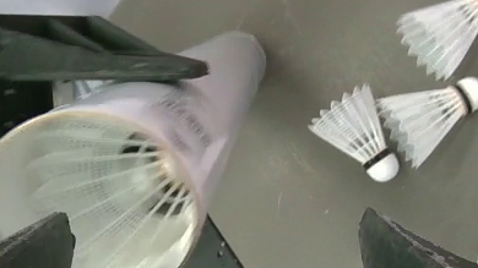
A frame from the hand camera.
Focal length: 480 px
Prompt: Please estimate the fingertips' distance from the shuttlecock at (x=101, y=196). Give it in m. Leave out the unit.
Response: 0.04

